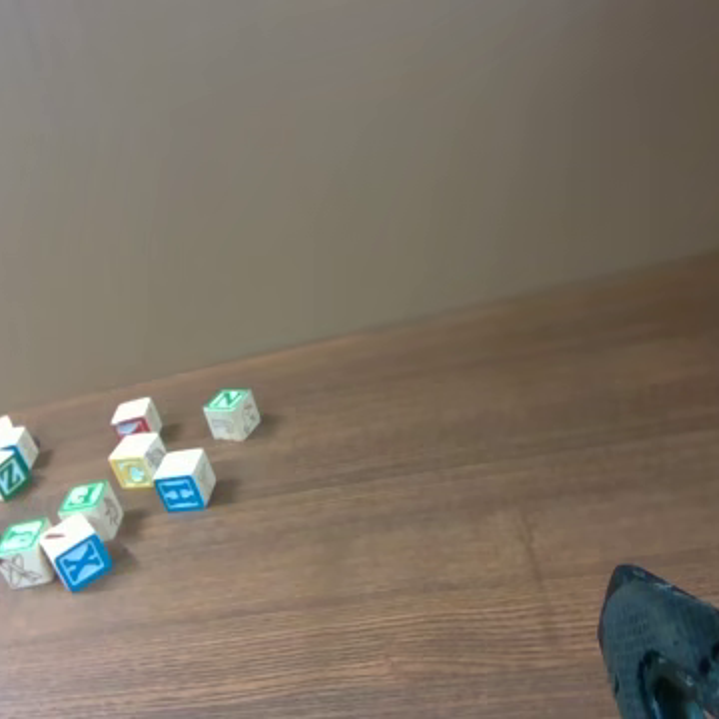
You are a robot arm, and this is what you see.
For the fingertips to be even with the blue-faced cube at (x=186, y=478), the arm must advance 11.5 inches.
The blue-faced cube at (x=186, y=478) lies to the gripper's left.
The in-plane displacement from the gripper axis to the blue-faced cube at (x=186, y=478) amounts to 2.8 inches left and 7.3 inches down.
